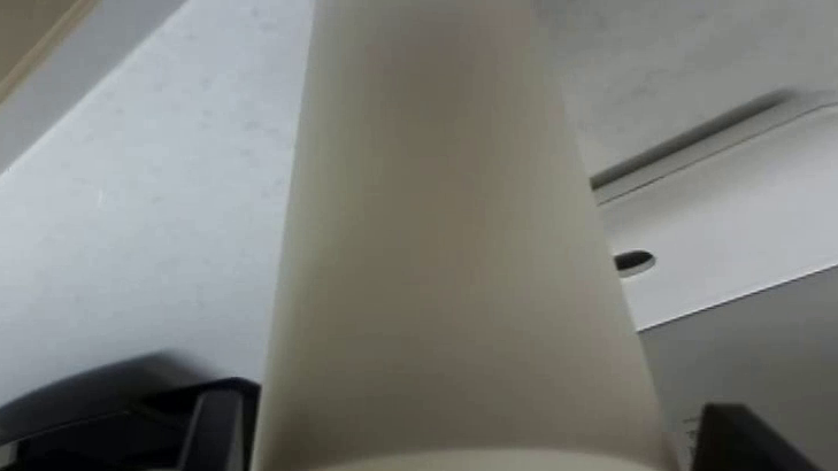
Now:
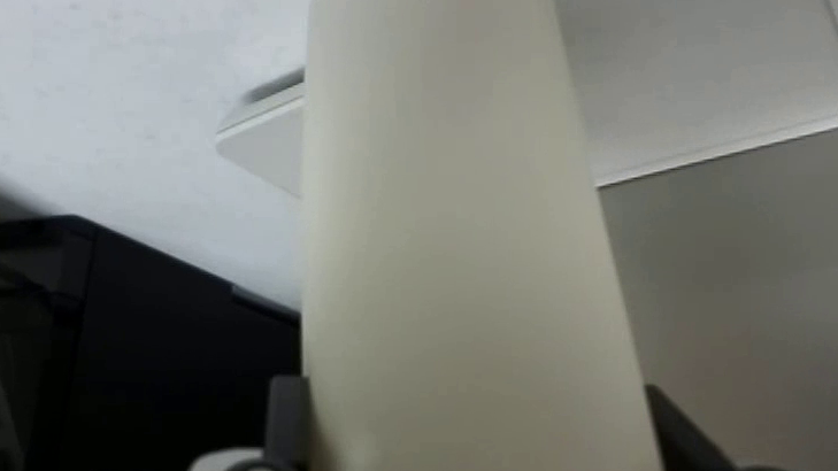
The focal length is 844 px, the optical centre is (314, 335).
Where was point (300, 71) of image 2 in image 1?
hidden
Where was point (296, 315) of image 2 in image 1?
hidden
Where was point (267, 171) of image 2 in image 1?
hidden
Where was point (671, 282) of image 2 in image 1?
[785, 380]
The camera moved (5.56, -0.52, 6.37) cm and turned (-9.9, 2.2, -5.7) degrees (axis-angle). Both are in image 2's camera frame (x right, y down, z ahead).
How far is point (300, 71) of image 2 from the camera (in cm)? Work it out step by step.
Match in image 1: hidden, so can't triangulate
Depth by eye ≈ 28.0 cm
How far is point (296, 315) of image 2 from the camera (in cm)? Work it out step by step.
Match in image 1: hidden, so can't triangulate
Depth by eye ≈ 52.2 cm
